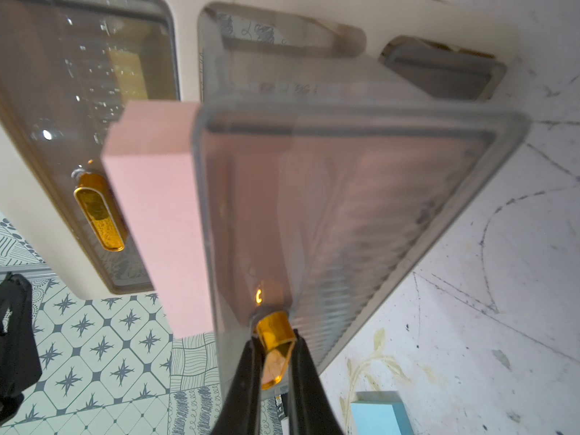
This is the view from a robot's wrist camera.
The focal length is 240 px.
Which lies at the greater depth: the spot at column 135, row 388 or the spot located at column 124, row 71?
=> spot at column 135, row 388
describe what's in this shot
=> Dark gripper fingers at a shiny amber piece on a translucent grey plastic panel, with a pink block alongside, a white marbled surface and a patterned floor below.
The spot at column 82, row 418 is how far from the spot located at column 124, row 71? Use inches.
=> 28.9
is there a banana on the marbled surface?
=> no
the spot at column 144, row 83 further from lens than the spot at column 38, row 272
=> no
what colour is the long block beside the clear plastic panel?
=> light pink
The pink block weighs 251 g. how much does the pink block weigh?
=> 251 g
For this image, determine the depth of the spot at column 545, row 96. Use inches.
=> 4.9
